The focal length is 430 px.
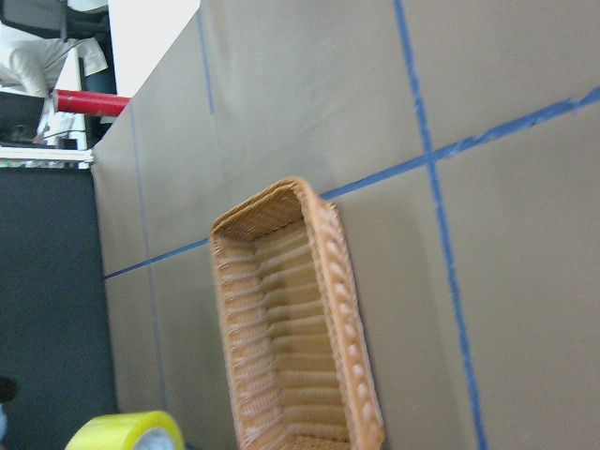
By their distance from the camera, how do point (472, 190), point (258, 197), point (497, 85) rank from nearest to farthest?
point (497, 85)
point (472, 190)
point (258, 197)

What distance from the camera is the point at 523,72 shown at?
1.128 ft

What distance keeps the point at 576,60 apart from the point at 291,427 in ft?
1.755

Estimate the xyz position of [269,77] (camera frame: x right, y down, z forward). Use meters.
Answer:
(-0.045, -0.207, 0.614)

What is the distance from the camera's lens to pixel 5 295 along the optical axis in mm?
1210

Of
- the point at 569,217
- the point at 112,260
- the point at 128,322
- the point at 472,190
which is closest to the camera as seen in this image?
the point at 569,217

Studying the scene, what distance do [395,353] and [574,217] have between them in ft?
0.736

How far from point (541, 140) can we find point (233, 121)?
47.7 centimetres

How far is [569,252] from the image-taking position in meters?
0.325

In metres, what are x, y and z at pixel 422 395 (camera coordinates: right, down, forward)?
(0.122, 0.172, 0.435)

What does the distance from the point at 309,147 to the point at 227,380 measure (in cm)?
45.1

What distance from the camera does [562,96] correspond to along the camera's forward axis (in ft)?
1.058

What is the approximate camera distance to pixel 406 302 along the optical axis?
0.446 m

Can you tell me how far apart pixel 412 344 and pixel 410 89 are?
0.256 m

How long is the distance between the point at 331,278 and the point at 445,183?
0.486 ft

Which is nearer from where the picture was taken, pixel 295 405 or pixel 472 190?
pixel 472 190

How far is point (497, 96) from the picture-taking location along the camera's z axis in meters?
0.361

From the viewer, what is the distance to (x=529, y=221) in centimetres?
34.7

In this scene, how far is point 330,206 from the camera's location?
1.679ft

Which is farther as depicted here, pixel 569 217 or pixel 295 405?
pixel 295 405

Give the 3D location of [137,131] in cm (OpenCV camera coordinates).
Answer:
(-40.2, -22.5, 106.3)

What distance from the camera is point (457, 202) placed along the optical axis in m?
0.395
